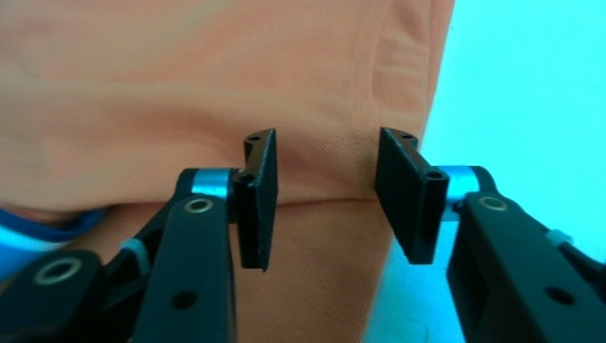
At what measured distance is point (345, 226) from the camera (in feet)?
0.347

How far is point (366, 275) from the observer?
9.5 cm

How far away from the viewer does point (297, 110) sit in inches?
4.90

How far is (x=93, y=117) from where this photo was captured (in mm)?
127

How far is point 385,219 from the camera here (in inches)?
4.12

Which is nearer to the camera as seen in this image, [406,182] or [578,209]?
[406,182]

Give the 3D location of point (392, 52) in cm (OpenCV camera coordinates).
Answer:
(4.1, -5.5, 14.3)

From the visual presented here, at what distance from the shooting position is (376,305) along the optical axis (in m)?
0.101

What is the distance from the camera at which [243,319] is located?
108mm

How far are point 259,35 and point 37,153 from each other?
111 mm

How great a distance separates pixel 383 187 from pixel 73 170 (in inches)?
4.50

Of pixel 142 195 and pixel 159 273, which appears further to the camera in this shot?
pixel 142 195

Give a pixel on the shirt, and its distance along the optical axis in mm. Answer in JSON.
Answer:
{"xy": [143, 92], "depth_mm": 130}

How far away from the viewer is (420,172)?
8.0 centimetres

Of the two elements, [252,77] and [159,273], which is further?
[252,77]

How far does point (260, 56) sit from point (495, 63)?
113mm

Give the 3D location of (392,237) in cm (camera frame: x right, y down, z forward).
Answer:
(2.9, 2.2, 10.0)

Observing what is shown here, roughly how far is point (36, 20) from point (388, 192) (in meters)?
0.206
